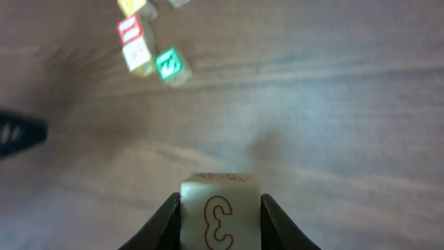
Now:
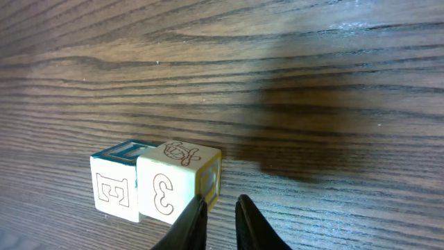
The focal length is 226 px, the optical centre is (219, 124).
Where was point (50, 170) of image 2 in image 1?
[115, 206]
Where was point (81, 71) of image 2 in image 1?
[160, 157]
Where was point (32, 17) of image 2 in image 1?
[138, 123]
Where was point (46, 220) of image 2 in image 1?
[96, 239]
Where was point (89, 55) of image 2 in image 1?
[167, 151]
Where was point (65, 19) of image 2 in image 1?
[159, 130]
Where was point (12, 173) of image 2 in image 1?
[80, 203]
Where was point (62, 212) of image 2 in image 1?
[113, 235]
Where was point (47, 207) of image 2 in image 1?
[102, 230]
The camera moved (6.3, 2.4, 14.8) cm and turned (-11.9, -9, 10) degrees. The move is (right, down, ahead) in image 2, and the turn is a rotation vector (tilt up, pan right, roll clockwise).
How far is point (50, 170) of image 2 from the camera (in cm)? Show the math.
Same point in image 1: (115, 206)
Lens distortion: small
Without the rotation = (115, 206) rotated by (11.9, 9, -10) degrees = (170, 165)
Parallax in x = 170 − 50 = 120 px
Pixels from centre = 170 − 219 = -49 px
Depth = (focal length × move right − pixels from centre × move ahead) / parallax = (226 × 6.3 − (-49) × 14.8) / 120 = (1423.8 − (-725.2)) / 120 = 2149 / 120 = 17.9 cm
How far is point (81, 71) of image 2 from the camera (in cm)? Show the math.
Same point in image 1: (160, 157)
Lens distortion: small
Without the rotation = (160, 157) rotated by (11.9, 9, -10) degrees = (199, 116)
Parallax in x = 199 − 81 = 118 px
Pixels from centre = 199 − 219 = -20 px
Depth = (focal length × move right − pixels from centre × move ahead) / parallax = (226 × 6.3 − (-20) × 14.8) / 118 = (1423.8 − (-296)) / 118 = 1719.8 / 118 = 14.6 cm
